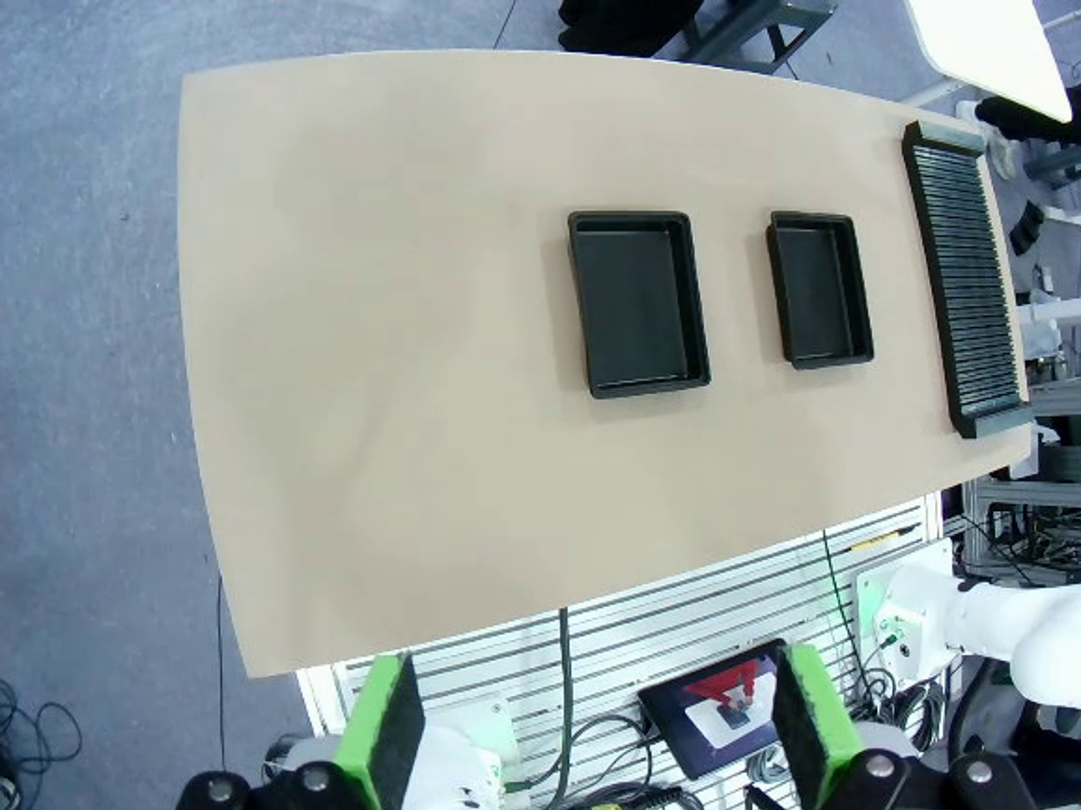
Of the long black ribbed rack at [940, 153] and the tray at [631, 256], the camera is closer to the tray.
